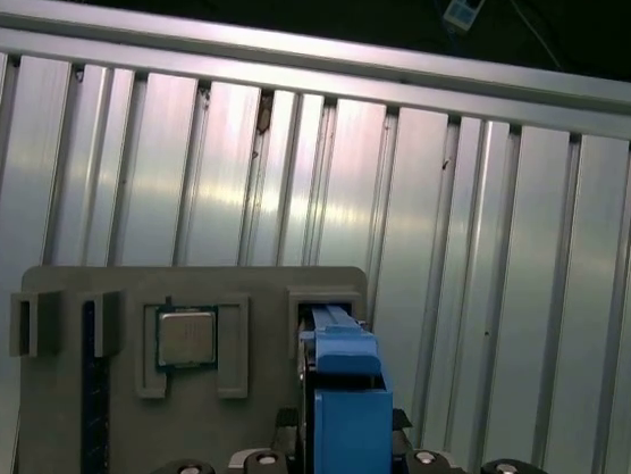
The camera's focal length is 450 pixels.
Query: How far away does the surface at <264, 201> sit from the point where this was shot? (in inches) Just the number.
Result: 11.1
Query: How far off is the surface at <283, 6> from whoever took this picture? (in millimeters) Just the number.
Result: 1156
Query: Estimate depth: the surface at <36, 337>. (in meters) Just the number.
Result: 0.241
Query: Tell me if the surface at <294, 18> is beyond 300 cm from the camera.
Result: no
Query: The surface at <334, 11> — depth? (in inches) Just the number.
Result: 45.6
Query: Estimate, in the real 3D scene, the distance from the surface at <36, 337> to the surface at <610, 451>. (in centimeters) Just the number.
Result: 35.3
